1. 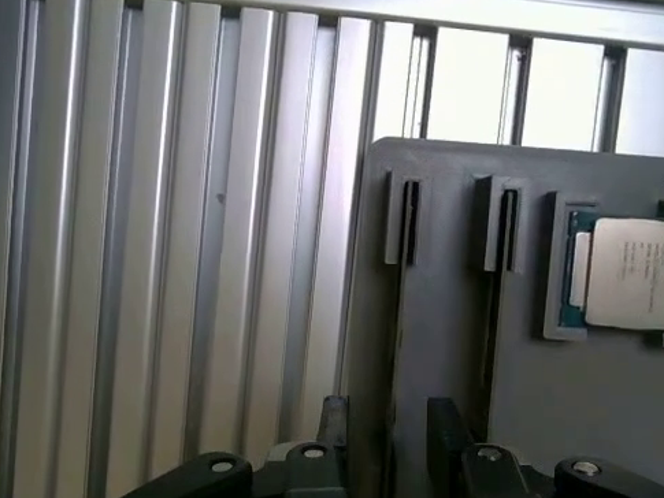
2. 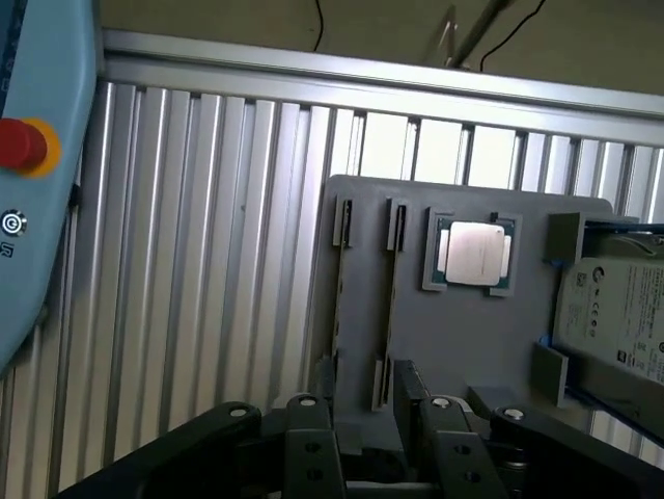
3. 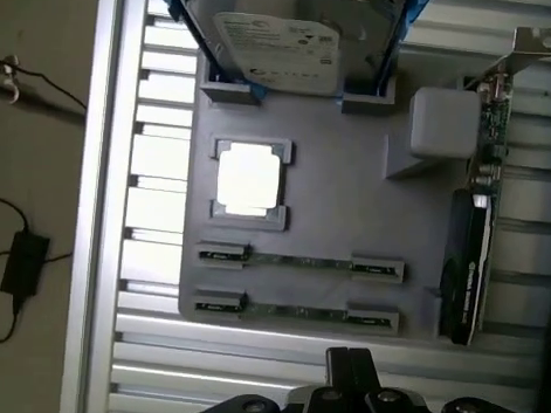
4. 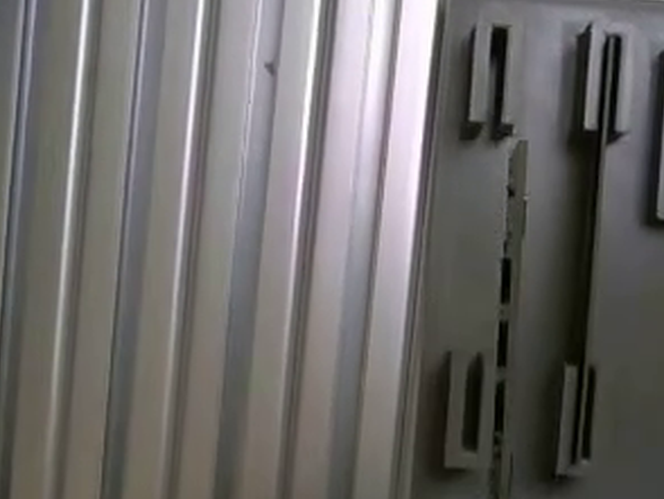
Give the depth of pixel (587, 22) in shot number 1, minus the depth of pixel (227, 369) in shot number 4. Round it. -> -9 cm.
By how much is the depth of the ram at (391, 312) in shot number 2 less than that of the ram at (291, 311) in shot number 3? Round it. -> 5 cm.
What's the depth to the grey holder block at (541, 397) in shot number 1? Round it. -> 22 cm.
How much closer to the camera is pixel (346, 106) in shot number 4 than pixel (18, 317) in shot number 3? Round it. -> 96 cm.
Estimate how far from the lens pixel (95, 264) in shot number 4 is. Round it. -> 32 cm.
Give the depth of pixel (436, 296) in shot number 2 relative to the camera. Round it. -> 29 cm.
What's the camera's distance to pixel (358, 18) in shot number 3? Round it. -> 21 cm.
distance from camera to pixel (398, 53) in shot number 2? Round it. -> 113 cm.
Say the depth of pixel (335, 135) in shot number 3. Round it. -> 33 cm.
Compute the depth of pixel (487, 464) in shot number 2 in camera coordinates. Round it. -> 8 cm.
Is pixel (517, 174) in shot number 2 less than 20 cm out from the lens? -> Nope.
